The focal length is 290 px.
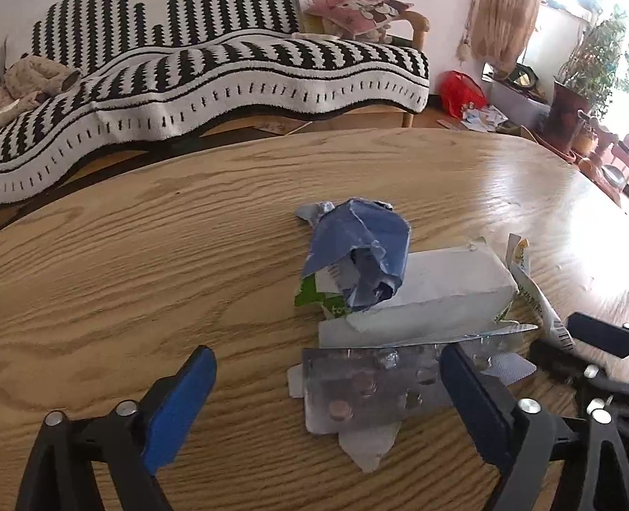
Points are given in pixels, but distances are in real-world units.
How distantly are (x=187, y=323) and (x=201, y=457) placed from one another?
0.070 meters

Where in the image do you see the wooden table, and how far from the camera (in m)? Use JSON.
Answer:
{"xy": [133, 266], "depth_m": 0.166}

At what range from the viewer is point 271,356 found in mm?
134

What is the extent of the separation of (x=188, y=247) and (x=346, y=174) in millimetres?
144

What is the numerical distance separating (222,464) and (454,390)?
0.324 feet

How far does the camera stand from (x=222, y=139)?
72.9cm

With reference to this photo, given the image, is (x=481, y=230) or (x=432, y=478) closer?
(x=432, y=478)

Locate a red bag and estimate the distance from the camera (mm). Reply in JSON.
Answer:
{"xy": [458, 89], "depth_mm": 1674}

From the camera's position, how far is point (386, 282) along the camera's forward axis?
3.50 inches

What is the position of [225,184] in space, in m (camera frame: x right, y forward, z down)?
(-0.073, 0.229, -0.059)

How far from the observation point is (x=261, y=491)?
0.089 meters

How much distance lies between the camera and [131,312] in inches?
5.63

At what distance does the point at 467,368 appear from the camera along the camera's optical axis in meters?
0.087

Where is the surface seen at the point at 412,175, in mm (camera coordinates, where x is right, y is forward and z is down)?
(90, 255, -75)

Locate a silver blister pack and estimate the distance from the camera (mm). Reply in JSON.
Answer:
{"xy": [363, 391], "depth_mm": 115}

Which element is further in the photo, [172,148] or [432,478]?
[172,148]

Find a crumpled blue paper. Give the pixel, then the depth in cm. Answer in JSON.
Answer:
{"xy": [356, 252], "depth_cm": 9.0}

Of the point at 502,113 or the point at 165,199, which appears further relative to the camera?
the point at 502,113

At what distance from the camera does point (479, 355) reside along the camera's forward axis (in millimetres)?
121

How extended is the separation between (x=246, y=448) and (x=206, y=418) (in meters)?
0.022

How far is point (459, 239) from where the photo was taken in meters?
0.199
